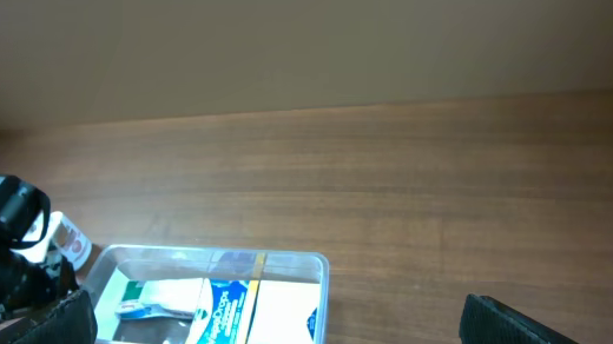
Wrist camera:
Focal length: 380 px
Which lies at a shorter distance from the camera: the spot at (483, 231) or the spot at (427, 31)? Answer: spot at (483, 231)
Depth estimate for the spot at (17, 265), please. In m, please. Answer: 0.423
What is the distance between the camera and the spot at (305, 19) in m? Answer: 0.674
Which is further into the scene, the spot at (114, 264) or the spot at (555, 21)? Answer: spot at (555, 21)
